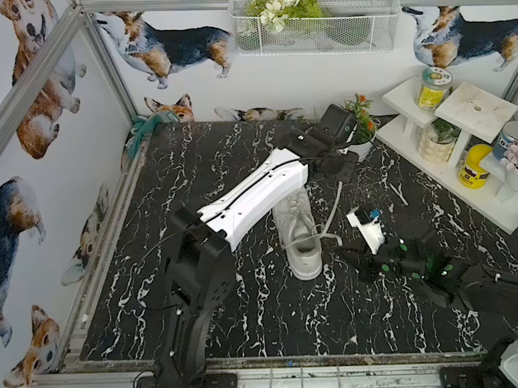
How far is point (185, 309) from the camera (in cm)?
54.8
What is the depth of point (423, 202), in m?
1.044
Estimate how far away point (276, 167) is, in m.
0.584
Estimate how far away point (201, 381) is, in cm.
67.5
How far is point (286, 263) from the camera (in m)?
0.928
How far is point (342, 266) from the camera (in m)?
0.927
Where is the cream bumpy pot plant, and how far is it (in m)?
(436, 144), 1.055 m
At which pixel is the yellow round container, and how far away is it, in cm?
(471, 175), 100.9 cm
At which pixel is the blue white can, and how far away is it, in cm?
(510, 133), 87.0 cm
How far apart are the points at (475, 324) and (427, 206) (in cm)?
30.7
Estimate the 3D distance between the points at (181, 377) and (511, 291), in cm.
52.9
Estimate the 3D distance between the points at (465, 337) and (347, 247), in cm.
33.2
